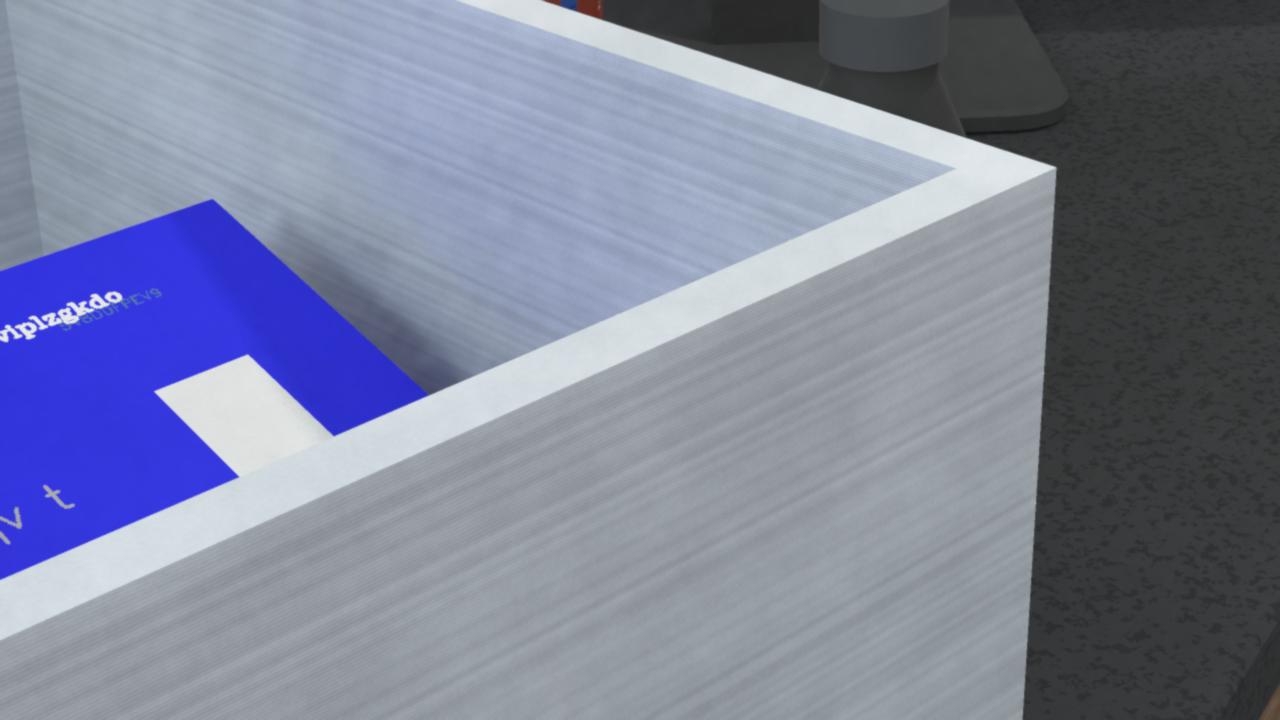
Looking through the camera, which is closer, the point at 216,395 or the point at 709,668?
the point at 709,668

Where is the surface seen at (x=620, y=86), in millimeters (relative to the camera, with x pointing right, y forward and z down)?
(-4, 518, -60)

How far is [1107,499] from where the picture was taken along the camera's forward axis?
0.673 m

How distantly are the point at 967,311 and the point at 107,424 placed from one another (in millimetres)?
205

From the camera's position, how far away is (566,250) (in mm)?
553

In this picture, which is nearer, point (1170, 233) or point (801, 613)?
point (801, 613)

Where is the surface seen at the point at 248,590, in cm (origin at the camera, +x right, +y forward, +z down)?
(-5.7, 34.2, 3.4)

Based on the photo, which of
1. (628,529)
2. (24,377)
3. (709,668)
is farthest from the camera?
(24,377)

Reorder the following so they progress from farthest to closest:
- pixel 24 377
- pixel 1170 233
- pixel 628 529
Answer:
pixel 1170 233 → pixel 24 377 → pixel 628 529

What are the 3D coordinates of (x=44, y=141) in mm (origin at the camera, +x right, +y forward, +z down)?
(-185, 731, -68)

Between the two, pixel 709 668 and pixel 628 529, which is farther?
pixel 709 668

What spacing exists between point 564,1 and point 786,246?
0.837 feet

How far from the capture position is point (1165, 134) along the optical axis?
92.3cm

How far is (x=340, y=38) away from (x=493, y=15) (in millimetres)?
64

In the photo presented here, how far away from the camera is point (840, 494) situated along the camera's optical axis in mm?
437

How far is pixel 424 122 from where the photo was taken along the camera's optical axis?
1.896 ft

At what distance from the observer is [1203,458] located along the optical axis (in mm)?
693

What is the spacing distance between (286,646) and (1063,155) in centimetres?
60.8

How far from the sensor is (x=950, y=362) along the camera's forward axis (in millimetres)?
448

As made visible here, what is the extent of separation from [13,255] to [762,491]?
1.318 feet

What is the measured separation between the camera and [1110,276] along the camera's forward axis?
2.649 ft

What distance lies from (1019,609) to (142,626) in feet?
0.733

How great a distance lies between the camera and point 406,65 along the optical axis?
1.888 feet
